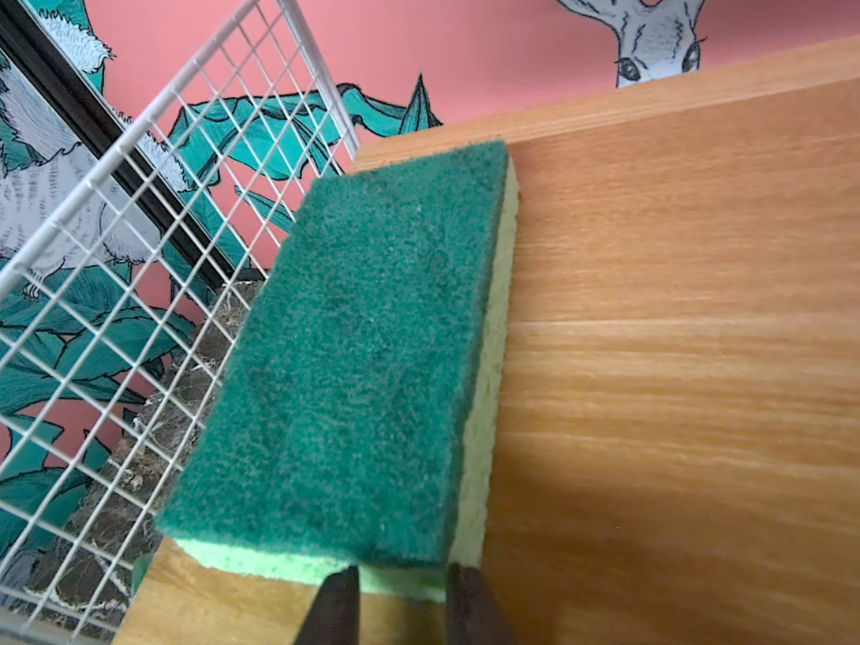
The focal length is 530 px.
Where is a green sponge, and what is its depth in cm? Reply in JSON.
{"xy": [344, 458], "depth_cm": 10.8}
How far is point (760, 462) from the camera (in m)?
0.095
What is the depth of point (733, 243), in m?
0.126
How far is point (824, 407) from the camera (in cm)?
9.6
